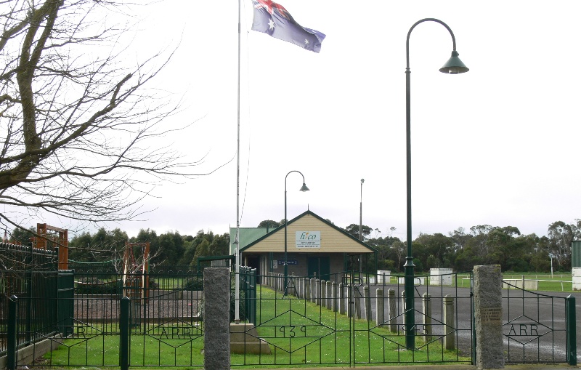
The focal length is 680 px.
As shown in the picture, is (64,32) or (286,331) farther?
(286,331)

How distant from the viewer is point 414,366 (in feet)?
36.3

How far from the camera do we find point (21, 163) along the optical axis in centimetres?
807

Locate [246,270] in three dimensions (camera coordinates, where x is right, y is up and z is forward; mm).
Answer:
(-1186, -2314, 18328)

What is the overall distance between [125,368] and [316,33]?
913cm

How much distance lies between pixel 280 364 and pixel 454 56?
22.0 feet

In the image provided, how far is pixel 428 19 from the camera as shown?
13.8m

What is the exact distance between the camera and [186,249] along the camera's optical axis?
185ft

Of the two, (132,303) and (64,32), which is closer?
(64,32)

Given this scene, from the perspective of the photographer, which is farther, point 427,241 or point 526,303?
point 427,241

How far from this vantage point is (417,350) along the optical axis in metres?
13.3

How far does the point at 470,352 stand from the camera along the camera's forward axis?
13.2 m

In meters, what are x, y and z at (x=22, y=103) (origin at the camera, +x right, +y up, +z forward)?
(-3.28, 1.00, 8.31)

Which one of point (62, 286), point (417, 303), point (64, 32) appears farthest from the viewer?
point (417, 303)

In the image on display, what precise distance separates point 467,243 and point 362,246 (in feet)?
78.7

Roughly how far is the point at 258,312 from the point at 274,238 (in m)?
25.4

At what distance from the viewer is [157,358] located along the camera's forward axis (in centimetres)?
1277

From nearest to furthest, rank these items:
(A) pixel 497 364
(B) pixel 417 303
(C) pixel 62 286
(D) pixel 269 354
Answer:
(A) pixel 497 364, (D) pixel 269 354, (C) pixel 62 286, (B) pixel 417 303

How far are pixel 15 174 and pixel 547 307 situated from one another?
73.4 ft

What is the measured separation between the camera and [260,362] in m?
11.7

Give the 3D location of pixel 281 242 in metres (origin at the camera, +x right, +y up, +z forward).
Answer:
(-0.65, -4.12, 48.78)

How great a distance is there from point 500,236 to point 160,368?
186 feet

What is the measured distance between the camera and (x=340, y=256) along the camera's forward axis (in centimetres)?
5456
